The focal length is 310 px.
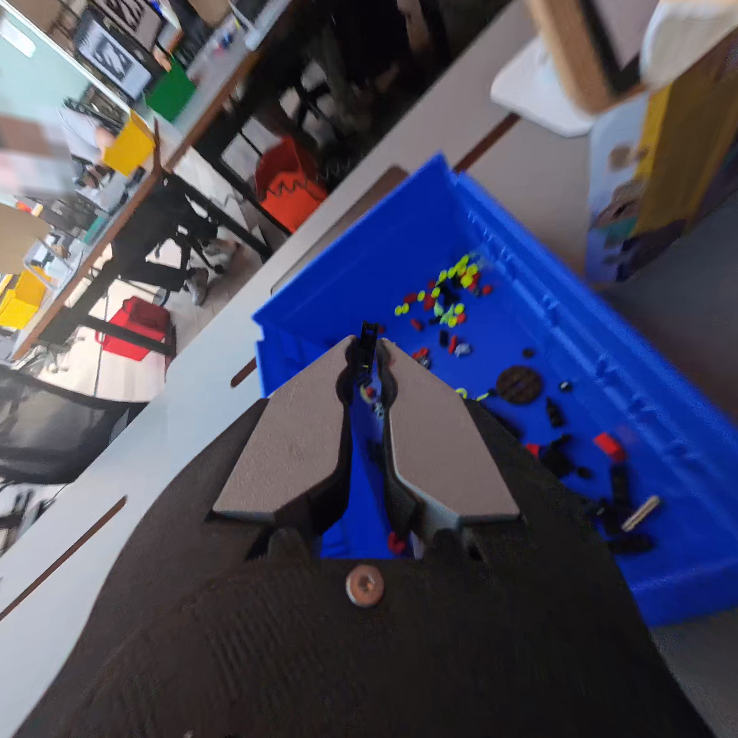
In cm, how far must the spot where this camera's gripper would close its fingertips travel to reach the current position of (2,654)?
99.8

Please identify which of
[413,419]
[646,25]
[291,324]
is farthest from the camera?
[291,324]

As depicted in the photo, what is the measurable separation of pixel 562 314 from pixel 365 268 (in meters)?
0.172

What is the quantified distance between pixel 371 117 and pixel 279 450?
91.80 inches

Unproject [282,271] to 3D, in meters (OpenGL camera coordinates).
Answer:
(-0.136, 0.152, -0.484)

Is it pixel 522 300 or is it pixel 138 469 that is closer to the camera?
pixel 522 300

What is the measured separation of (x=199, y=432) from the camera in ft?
1.494

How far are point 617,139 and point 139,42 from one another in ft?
9.098

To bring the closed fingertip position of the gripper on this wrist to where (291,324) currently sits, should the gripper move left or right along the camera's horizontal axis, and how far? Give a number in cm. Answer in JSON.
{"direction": "left", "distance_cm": 7.9}

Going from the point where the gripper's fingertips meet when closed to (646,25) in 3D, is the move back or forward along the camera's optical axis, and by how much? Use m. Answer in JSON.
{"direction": "forward", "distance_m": 0.032}

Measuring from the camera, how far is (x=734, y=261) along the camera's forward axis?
203mm

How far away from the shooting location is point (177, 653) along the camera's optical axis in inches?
1.69

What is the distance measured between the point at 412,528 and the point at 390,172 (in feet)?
1.522

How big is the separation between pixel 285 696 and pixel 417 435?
55 millimetres

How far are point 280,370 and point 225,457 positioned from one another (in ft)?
0.676

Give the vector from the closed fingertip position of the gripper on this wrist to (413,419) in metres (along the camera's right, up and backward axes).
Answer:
(0.013, -0.029, 0.065)

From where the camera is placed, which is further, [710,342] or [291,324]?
[291,324]

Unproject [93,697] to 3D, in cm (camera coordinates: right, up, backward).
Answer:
(-3.5, -4.2, -3.9)

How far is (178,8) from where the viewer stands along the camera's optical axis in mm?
1609

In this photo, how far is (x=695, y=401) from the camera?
0.381ft

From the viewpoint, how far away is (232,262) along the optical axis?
2272 mm

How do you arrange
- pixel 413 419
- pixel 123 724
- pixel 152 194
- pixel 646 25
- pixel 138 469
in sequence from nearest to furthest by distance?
pixel 123 724 → pixel 413 419 → pixel 646 25 → pixel 138 469 → pixel 152 194

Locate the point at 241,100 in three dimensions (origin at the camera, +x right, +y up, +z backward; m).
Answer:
(-0.493, 1.039, -1.197)

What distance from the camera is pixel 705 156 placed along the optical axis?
0.539 feet

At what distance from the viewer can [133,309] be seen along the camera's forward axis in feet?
7.577

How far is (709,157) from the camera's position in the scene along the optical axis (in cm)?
16.7

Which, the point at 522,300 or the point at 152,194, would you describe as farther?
the point at 152,194
